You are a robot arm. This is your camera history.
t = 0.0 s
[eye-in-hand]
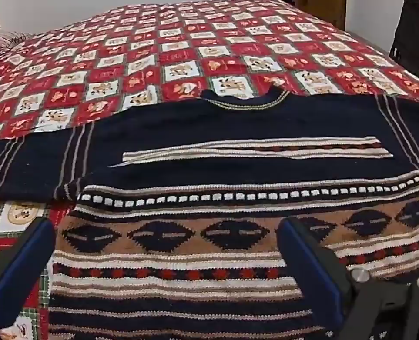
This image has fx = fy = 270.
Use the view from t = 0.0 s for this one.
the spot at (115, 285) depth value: 23.3 cm
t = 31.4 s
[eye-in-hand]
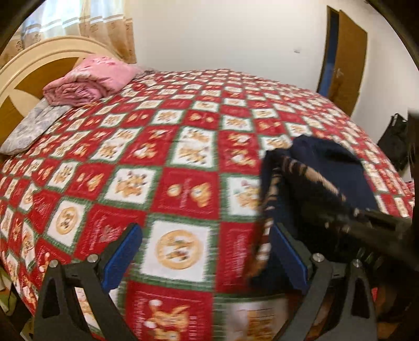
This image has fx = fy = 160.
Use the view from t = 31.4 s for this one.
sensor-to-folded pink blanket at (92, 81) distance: 55.1 cm
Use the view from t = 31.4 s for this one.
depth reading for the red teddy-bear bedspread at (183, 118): 41.4 cm
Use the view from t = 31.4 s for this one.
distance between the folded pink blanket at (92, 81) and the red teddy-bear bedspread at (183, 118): 63.0 cm
